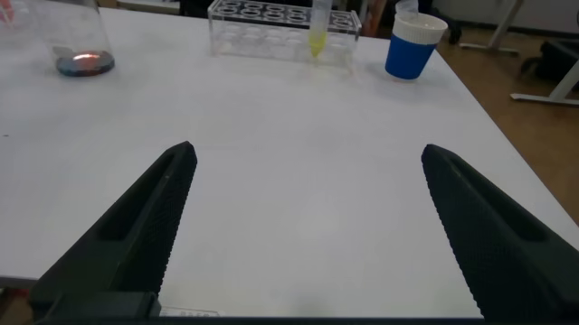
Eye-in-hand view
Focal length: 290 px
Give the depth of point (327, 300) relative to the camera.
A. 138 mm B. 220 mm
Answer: B
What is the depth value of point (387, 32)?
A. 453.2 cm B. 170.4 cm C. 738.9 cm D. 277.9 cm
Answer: D
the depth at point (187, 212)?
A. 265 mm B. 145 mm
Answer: A
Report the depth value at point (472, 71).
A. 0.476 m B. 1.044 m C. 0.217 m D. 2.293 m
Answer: D
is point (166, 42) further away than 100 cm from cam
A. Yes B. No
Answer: B
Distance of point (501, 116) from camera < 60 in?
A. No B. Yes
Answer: A
